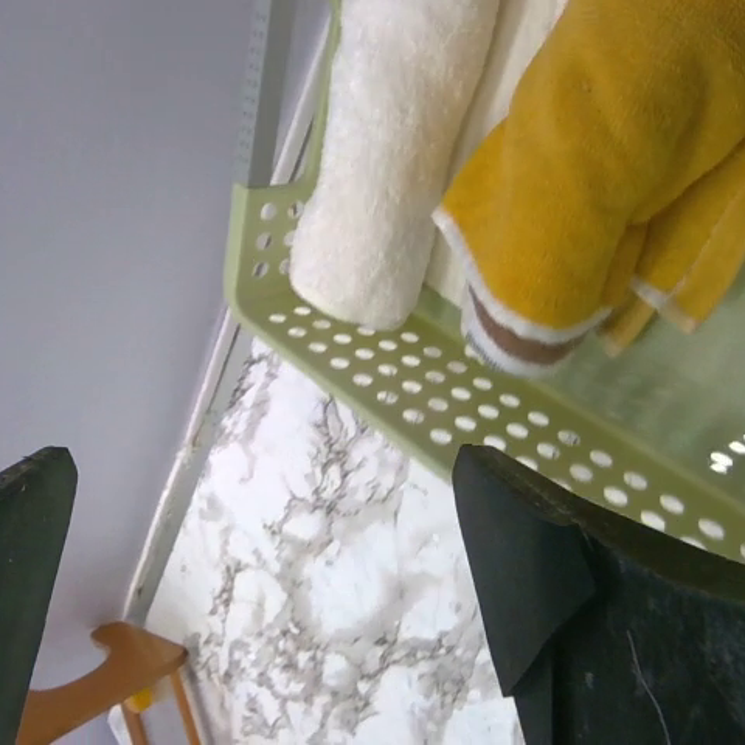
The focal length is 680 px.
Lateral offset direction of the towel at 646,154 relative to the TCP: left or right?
right
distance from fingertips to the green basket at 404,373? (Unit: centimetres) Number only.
15.0
